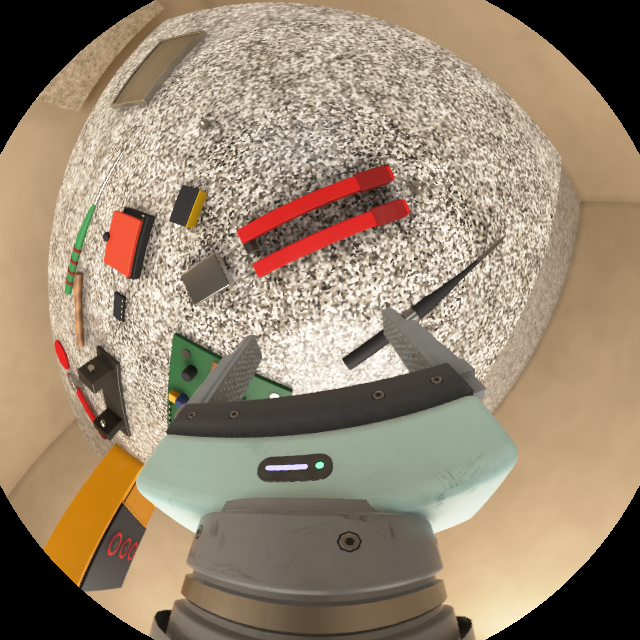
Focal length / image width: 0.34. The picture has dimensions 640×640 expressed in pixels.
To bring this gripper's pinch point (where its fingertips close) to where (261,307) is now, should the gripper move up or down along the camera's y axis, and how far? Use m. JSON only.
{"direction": "up", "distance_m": 0.029}

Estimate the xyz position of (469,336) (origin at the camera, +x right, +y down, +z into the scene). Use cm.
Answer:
(23.1, 2.6, 28.0)

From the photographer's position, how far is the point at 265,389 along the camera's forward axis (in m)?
0.30

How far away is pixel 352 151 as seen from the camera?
207mm

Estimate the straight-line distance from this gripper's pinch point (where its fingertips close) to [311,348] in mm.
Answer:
105

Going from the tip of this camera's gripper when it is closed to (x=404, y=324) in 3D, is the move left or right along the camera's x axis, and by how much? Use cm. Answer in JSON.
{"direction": "right", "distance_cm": 5.6}

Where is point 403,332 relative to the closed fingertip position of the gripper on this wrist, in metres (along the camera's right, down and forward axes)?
(0.052, -0.005, -0.058)

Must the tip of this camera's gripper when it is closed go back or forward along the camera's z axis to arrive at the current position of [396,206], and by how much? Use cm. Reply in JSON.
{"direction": "forward", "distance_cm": 2.2}

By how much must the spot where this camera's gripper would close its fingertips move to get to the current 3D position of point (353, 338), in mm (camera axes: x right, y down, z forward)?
(44, 11, 96)

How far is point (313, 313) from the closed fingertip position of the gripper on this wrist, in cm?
8.9

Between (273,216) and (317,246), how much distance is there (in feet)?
0.19

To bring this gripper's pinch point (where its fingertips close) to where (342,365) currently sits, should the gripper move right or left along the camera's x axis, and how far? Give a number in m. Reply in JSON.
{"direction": "right", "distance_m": 0.032}

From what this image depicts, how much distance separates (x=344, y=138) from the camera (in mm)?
201

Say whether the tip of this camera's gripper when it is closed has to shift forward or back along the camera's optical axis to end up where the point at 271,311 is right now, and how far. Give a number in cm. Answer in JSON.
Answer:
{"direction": "forward", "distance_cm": 8.6}

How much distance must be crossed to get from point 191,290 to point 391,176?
274 millimetres

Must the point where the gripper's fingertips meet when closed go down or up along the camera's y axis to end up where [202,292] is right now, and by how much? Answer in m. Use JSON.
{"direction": "up", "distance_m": 0.047}

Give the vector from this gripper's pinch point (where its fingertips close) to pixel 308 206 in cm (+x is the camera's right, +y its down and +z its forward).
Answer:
(-1.2, -13.4, 2.5)

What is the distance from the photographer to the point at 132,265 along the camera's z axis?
0.23 metres

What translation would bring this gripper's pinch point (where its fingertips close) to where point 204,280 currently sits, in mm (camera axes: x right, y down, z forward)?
(-139, -61, 49)

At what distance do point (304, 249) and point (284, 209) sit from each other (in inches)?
1.98
